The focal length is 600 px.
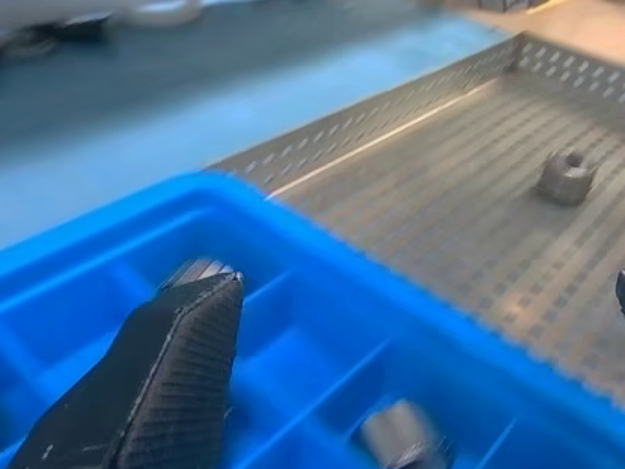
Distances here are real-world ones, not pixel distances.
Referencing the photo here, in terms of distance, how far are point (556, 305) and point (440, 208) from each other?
0.334 ft

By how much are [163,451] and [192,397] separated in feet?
0.034

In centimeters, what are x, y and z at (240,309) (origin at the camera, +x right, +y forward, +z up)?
(-1.2, 10.3, -1.3)

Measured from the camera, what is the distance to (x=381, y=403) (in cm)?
23.3

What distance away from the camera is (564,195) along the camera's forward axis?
14.95 inches

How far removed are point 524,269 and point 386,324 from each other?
139 mm

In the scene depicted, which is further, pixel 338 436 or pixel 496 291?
pixel 496 291

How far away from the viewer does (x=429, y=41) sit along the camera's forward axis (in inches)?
24.97

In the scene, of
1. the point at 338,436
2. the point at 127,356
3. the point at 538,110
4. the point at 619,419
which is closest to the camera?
the point at 127,356

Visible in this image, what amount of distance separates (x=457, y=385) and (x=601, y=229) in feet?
0.689

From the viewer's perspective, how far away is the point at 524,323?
0.295 meters

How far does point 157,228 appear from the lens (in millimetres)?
272

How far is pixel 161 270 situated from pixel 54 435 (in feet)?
0.685

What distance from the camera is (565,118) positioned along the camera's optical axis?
50.0 centimetres

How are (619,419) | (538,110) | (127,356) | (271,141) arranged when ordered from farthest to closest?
(538,110) > (271,141) > (619,419) > (127,356)

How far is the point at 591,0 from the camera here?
0.811 m

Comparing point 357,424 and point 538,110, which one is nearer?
point 357,424

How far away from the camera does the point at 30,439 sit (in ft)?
0.217

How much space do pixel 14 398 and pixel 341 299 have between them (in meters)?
0.126

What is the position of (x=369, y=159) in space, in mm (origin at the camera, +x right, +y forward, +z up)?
(42, 425, 55)

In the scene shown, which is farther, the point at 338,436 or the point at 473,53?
the point at 473,53

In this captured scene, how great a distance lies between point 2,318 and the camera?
0.232m

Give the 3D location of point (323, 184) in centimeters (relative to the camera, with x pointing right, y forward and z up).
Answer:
(0.8, 39.4, 3.3)
